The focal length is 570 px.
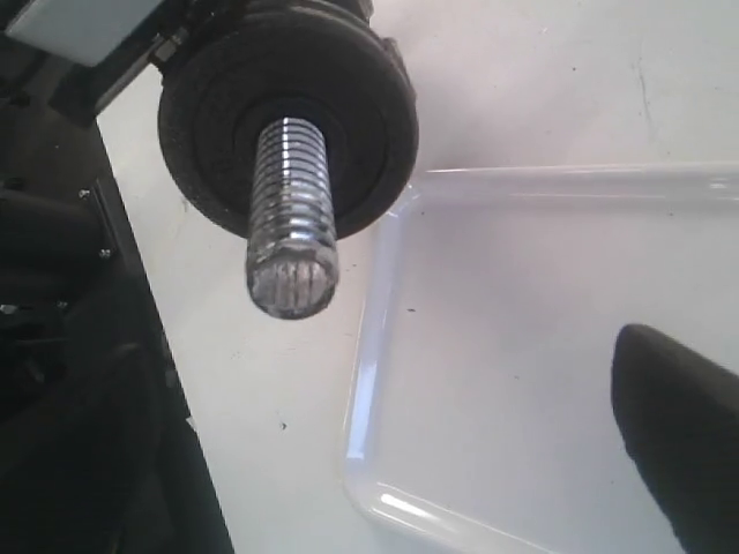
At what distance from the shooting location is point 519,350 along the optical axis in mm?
291

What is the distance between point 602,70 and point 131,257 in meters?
0.392

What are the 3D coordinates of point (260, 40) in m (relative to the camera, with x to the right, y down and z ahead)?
(-0.031, -0.061, 0.164)

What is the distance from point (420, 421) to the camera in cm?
31.4

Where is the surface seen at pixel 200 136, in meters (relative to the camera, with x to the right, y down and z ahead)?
(-0.053, -0.037, 0.182)

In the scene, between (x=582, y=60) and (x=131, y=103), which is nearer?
(x=582, y=60)

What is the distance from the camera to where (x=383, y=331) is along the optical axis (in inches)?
13.41

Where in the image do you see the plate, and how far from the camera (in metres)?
[202,110], 0.176 metres

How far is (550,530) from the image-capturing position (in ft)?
0.871

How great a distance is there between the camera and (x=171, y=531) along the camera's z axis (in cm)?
39.8

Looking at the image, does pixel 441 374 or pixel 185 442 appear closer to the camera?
pixel 441 374

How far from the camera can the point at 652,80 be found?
28.6 cm

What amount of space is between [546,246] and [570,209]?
2.2 centimetres

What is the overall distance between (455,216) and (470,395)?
101 millimetres

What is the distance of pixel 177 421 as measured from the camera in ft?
1.387

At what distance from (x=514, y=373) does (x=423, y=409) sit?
0.056 m

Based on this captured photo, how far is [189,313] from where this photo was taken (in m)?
0.443

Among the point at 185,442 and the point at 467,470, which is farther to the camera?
the point at 185,442
